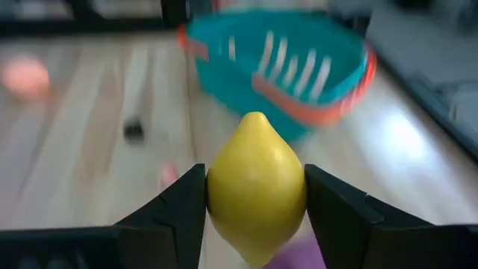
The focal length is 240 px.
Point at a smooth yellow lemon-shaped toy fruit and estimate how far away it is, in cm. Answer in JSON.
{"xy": [256, 180], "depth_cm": 8.7}
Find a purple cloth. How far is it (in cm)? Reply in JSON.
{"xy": [299, 256], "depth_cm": 20.0}
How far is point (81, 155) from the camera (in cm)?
29.6
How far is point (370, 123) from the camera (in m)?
0.357
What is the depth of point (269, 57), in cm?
41.1
